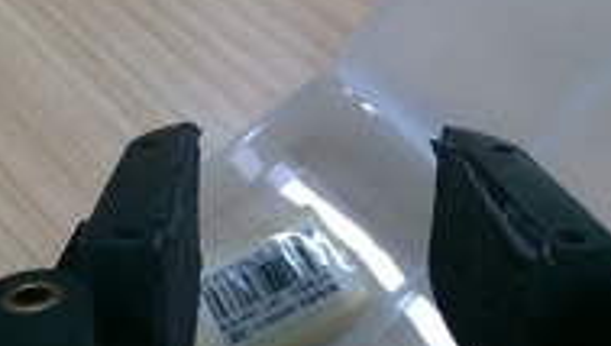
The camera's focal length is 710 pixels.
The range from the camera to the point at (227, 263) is 130 mm.
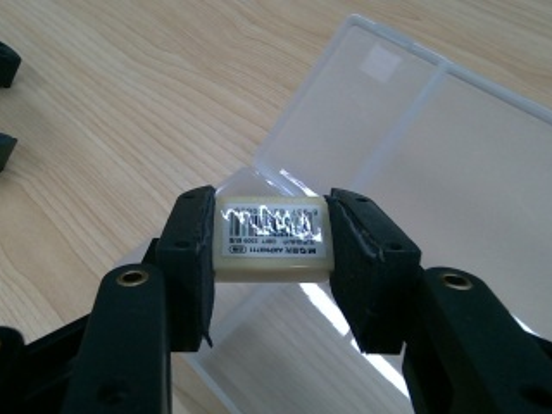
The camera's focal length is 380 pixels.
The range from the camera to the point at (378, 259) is 74 mm.
